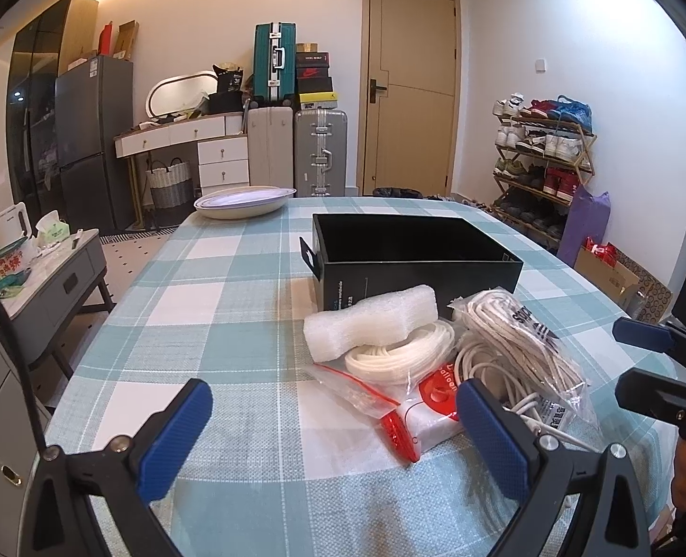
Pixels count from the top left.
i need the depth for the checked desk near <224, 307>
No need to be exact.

27 centimeters

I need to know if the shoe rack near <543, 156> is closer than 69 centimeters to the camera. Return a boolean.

false

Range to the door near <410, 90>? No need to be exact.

210 centimeters

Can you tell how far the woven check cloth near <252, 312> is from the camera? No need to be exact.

26 centimeters

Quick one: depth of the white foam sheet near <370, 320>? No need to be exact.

19 centimeters

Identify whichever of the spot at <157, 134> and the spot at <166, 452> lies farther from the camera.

the spot at <157, 134>

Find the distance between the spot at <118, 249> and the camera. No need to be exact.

149 centimeters

